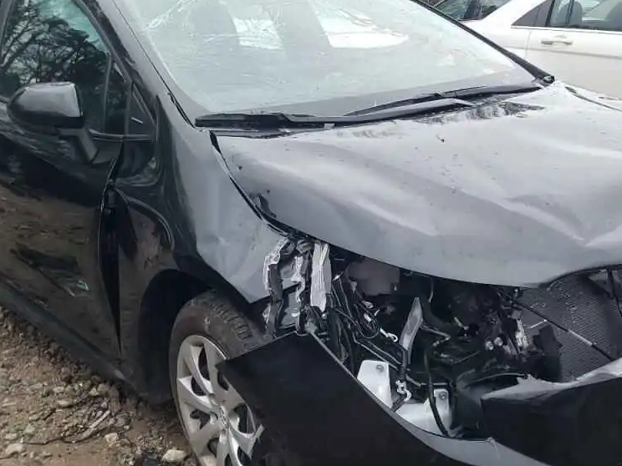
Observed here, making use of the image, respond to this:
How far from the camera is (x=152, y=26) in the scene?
9.47 ft

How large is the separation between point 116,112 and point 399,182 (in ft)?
3.49

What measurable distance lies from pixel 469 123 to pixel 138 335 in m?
1.27

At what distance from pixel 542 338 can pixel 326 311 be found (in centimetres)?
53

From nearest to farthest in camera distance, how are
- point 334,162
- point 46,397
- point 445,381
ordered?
point 445,381 → point 334,162 → point 46,397

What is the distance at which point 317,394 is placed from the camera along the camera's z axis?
1898mm

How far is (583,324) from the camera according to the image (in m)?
2.10

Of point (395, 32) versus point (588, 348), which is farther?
point (395, 32)

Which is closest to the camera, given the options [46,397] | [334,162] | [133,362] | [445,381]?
[445,381]

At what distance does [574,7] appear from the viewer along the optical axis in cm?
600

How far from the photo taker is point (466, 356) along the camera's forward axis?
1.94 m

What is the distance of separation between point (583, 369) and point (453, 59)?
158 cm

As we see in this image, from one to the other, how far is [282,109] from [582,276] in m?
1.09

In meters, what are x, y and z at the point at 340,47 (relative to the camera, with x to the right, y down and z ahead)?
(0.11, -0.68, 3.10)

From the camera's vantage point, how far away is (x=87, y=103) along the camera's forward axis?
2.88 m

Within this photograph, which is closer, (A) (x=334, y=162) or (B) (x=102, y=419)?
(A) (x=334, y=162)

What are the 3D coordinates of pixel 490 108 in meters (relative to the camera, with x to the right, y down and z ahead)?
(0.61, -0.43, 2.79)

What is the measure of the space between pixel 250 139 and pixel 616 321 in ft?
3.78

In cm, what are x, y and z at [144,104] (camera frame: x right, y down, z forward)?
(-51, -39, 263)

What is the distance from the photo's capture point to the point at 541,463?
1.77 m

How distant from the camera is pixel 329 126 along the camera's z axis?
2.55 metres

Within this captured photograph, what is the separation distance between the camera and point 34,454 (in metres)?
3.07

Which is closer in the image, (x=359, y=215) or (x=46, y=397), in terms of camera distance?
(x=359, y=215)
